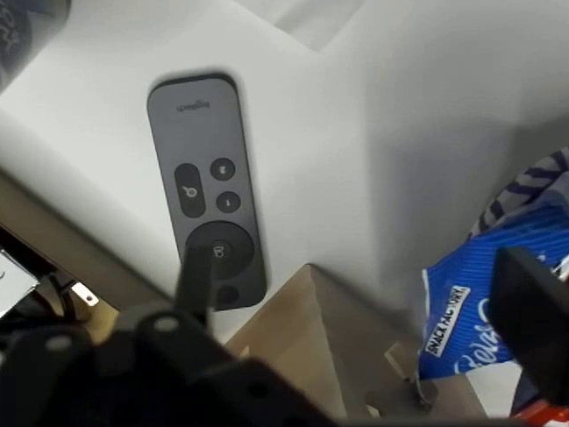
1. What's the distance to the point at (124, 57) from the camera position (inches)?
That's 12.0 in.
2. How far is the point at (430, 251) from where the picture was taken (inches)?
Roughly 14.9 in from the viewpoint.
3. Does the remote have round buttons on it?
Yes, it does
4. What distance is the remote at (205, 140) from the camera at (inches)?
Somewhere near 12.8 in.
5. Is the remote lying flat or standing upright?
Lying flat
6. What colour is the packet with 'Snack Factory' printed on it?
Blue
